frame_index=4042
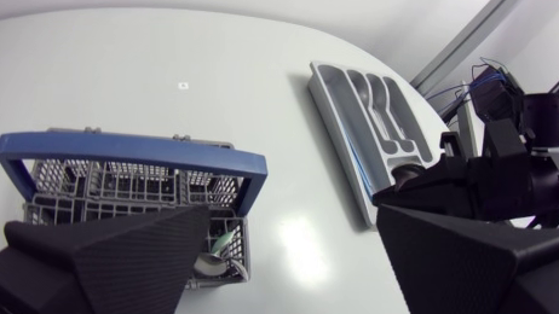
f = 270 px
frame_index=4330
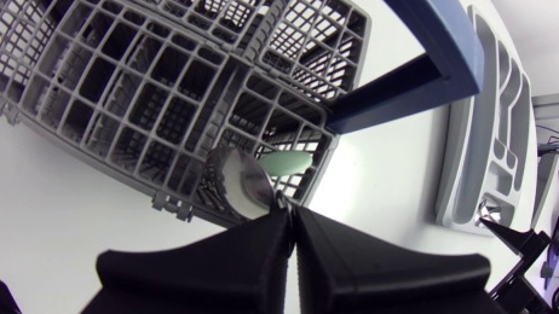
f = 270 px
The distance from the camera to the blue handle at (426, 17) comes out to 48 mm.
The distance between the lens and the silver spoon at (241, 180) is 109 mm.
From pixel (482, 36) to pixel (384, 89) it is 455 mm.
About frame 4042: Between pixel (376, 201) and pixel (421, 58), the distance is 1144 mm.
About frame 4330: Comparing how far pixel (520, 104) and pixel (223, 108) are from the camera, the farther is pixel (520, 104).
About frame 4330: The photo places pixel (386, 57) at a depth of 309 mm.
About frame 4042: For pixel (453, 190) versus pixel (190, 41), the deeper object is pixel (190, 41).
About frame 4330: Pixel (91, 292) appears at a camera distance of 193 mm.
